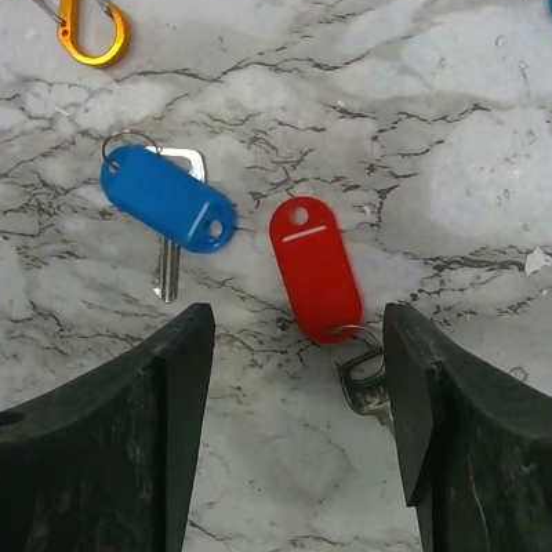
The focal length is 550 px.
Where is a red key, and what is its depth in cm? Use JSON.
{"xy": [315, 269], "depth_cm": 17.6}
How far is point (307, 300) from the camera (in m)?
0.18
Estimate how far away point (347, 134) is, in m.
0.18
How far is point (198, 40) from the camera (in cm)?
17.9
